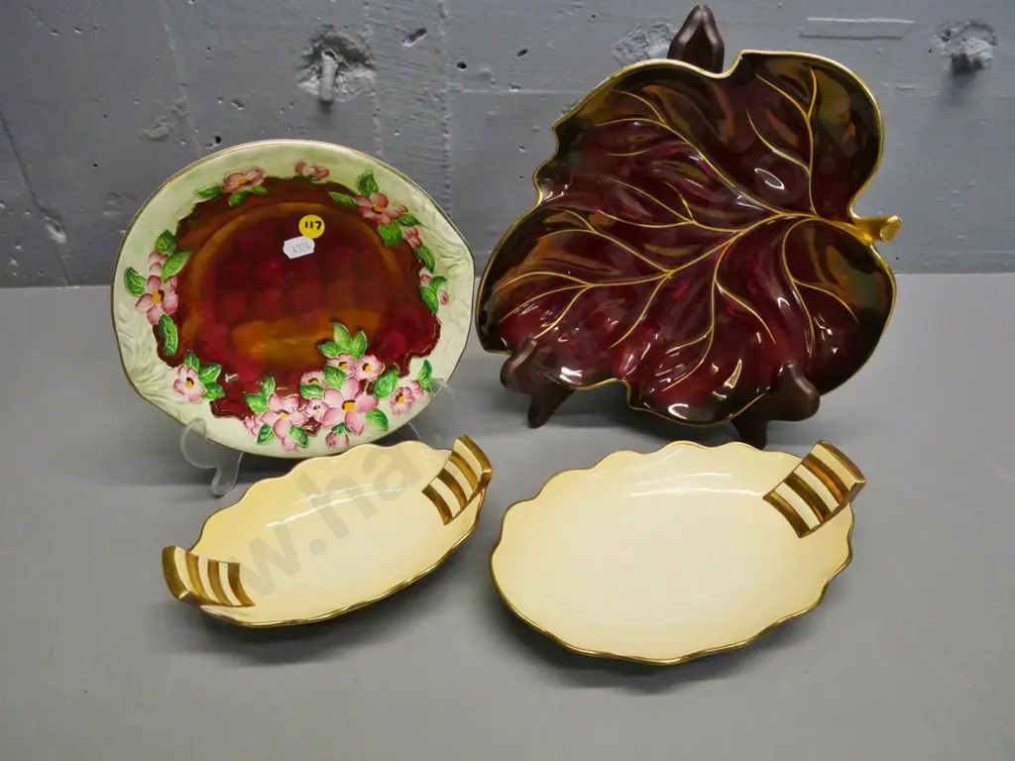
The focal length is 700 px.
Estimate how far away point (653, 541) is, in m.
0.45
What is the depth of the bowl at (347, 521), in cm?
43.7
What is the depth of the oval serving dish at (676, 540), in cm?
47.8
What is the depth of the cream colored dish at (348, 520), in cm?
43.7
